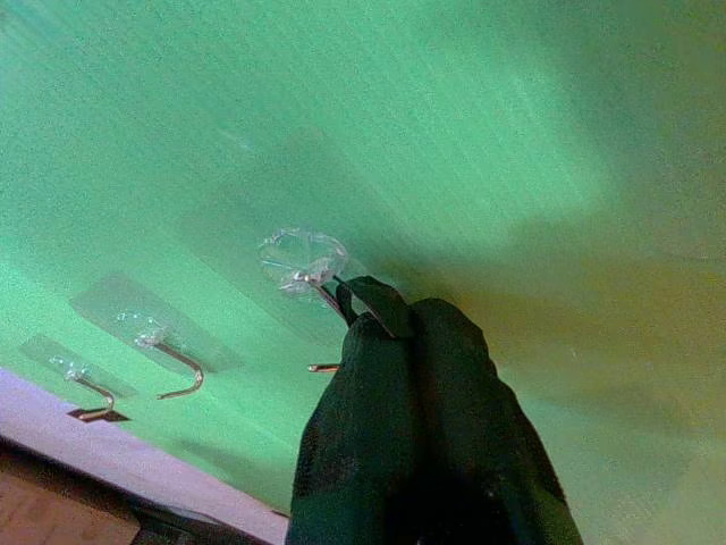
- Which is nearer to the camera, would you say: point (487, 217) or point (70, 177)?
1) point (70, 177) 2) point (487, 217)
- 2)
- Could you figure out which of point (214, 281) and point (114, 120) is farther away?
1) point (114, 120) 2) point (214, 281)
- 2)
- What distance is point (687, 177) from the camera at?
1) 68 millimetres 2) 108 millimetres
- 1)
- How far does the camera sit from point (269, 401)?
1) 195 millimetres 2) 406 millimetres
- 1)
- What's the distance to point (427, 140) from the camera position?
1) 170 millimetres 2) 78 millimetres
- 2)
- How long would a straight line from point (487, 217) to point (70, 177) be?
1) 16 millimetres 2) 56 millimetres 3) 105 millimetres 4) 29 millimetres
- 3)
